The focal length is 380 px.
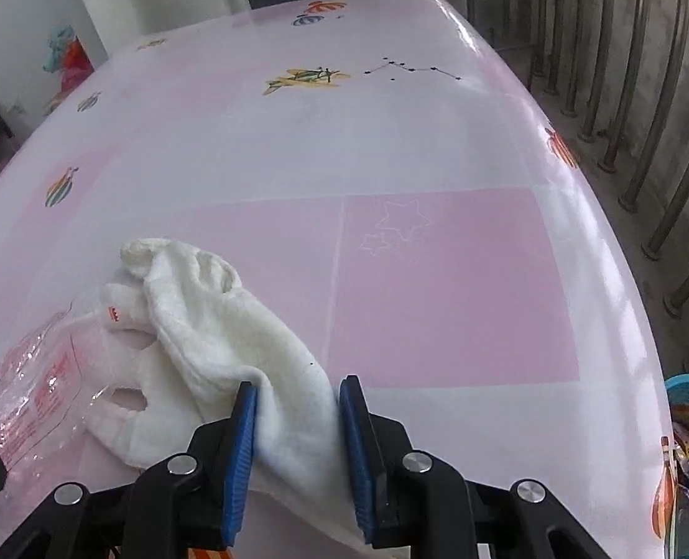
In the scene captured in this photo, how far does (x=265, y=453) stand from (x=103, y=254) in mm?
164

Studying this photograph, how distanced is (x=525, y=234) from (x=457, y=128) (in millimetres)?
88

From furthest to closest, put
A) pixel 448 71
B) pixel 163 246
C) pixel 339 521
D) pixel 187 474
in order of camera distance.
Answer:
pixel 448 71 → pixel 163 246 → pixel 339 521 → pixel 187 474

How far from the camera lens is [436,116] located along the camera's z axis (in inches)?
8.70

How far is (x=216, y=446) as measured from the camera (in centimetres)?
7.4

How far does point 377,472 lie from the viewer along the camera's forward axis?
68mm

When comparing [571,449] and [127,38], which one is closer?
[571,449]

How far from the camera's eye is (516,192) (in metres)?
0.173

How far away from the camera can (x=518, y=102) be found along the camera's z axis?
0.225m

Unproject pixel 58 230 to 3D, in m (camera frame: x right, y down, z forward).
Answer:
(-0.202, -0.039, 0.216)

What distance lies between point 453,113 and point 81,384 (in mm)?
249

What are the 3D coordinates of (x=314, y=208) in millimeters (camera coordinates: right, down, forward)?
(-14, -35, 184)

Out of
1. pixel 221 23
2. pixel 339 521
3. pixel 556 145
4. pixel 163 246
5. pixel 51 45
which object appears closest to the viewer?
pixel 339 521

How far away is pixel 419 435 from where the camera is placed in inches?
4.55

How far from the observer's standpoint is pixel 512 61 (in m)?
1.044

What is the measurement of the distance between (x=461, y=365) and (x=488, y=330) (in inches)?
0.70

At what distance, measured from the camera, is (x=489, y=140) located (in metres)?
0.201

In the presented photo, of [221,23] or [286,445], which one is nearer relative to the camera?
[286,445]

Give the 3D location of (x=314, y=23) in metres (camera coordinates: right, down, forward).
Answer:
(-0.026, -0.312, 0.389)

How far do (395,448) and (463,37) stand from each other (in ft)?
1.231

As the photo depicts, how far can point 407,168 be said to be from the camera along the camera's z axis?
19.3 cm

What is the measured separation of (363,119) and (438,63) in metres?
0.111

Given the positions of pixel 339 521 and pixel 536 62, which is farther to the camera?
pixel 536 62
